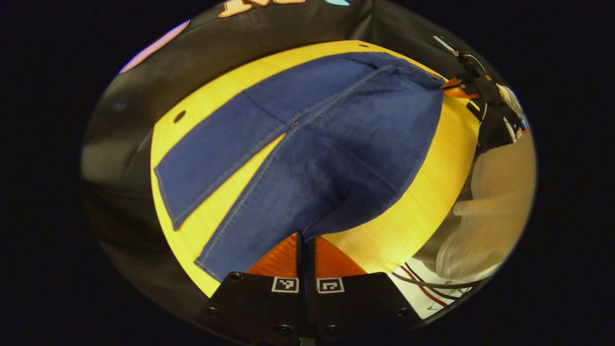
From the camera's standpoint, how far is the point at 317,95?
24.6 cm

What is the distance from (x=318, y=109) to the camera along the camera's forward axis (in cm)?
23.0

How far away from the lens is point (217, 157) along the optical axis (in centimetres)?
22.1

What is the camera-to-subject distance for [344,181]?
0.185 meters

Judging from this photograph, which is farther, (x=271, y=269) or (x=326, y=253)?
(x=326, y=253)

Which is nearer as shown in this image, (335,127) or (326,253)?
(326,253)

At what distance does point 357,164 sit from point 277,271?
6.44 inches

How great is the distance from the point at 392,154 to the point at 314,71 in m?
0.282

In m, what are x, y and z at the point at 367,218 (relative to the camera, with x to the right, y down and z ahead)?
(0.070, 0.058, 0.165)

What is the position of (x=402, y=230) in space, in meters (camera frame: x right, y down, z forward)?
(0.123, 0.080, 0.160)

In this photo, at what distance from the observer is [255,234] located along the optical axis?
169mm

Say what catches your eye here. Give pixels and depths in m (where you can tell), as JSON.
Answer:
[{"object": "yellow table", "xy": [413, 216], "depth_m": 0.165}, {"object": "pale sleeve", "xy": [489, 192]}, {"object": "jeans", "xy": [336, 158], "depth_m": 0.196}]

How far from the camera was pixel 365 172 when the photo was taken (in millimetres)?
186

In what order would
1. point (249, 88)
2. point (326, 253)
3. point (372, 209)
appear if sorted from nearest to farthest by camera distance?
point (326, 253)
point (372, 209)
point (249, 88)

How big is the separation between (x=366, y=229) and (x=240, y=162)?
0.201 meters

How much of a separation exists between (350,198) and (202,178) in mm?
228

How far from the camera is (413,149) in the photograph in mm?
191

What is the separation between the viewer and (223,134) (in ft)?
0.779
